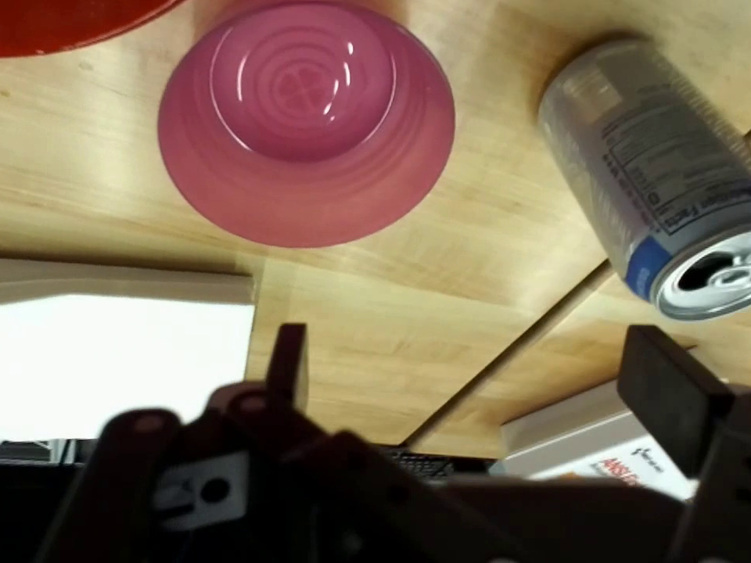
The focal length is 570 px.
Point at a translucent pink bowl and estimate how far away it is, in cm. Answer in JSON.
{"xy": [305, 199], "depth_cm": 28.6}
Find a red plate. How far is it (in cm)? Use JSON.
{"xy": [8, 24], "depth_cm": 19.9}
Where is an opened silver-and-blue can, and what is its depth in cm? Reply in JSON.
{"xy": [657, 157], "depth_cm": 21.5}
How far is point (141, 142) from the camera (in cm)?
27.5
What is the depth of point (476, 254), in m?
0.371
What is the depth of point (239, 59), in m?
0.247
